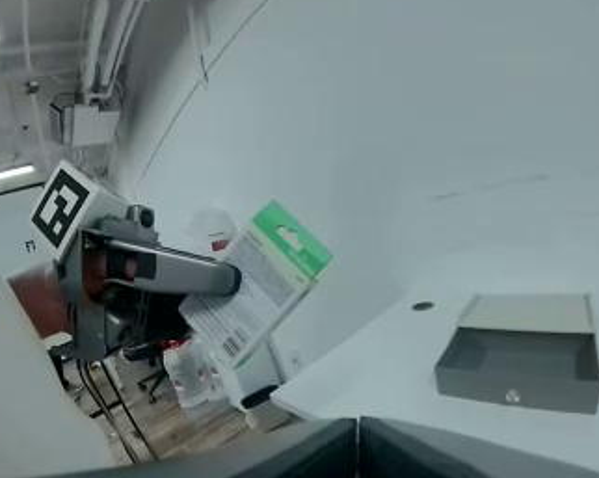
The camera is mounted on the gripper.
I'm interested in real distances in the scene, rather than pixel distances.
> The point at (183, 415) to the point at (545, 279), how far?
205.0cm
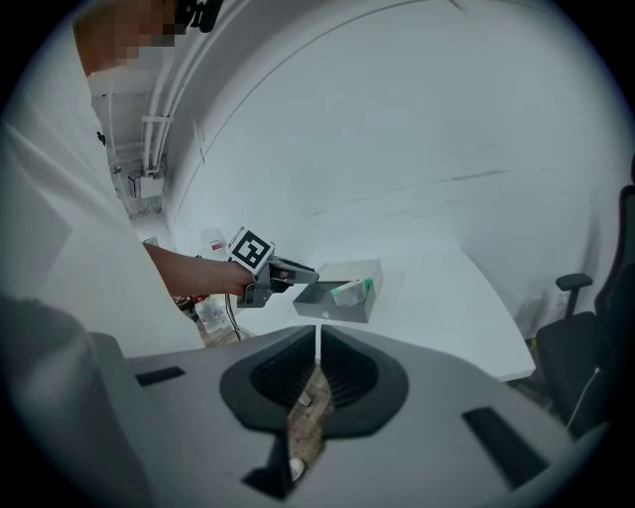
> The point at (248, 231) to the point at (299, 197), how far?
62.9cm
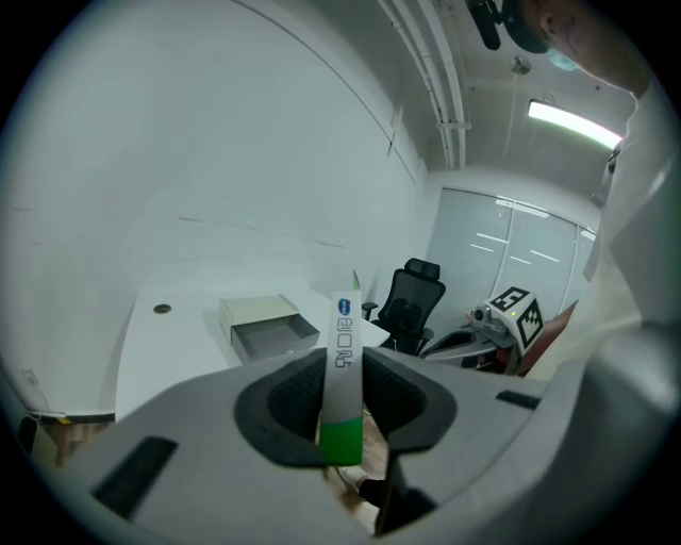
> The point at (367, 334) to the point at (490, 254), how far?
203.7cm
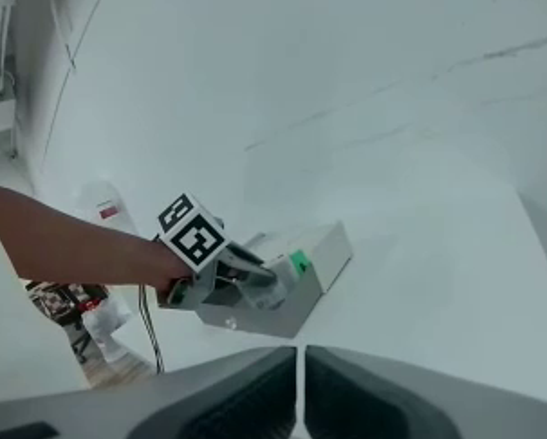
> The point at (172, 239) to the point at (248, 177), how far?
59.1cm
